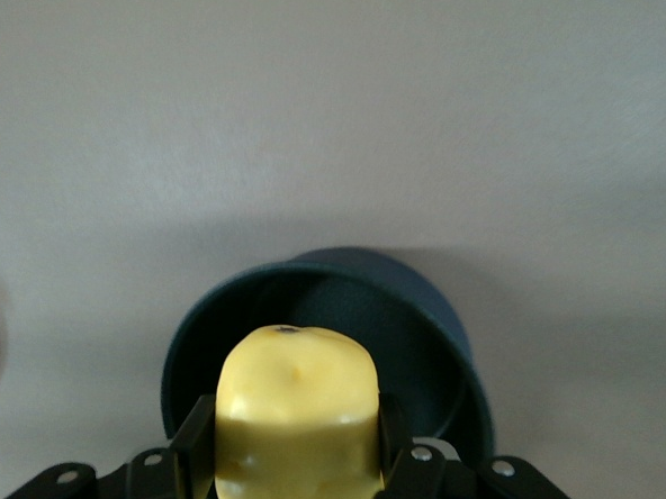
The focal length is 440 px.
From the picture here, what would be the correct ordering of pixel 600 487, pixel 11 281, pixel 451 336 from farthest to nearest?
pixel 11 281 > pixel 600 487 > pixel 451 336

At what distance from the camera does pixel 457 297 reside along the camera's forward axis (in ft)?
0.88

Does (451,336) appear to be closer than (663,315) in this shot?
Yes

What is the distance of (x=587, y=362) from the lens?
0.26 m

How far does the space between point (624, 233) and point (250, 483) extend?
0.756 ft

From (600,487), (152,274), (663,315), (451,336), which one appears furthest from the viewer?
(152,274)

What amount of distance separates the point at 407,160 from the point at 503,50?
79mm

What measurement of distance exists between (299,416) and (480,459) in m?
0.11

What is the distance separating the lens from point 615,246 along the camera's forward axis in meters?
0.24

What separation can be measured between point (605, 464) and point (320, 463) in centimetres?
22.1

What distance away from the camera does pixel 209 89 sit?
0.952 ft

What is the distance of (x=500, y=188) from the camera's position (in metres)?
0.25

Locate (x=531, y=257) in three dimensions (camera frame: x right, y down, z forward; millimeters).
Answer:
(116, 5, 255)

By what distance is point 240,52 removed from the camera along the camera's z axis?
0.28m

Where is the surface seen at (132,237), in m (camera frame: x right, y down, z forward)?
(-0.151, -0.009, 0.325)

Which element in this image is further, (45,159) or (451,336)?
(45,159)

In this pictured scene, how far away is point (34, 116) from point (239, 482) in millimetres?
330

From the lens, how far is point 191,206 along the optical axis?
1.008 ft

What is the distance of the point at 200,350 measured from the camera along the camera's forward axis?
0.25 m

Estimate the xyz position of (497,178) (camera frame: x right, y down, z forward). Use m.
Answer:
(0.095, -0.041, 0.253)

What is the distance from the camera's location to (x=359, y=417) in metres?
0.14

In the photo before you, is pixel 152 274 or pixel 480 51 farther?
pixel 152 274

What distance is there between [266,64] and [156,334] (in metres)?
0.21
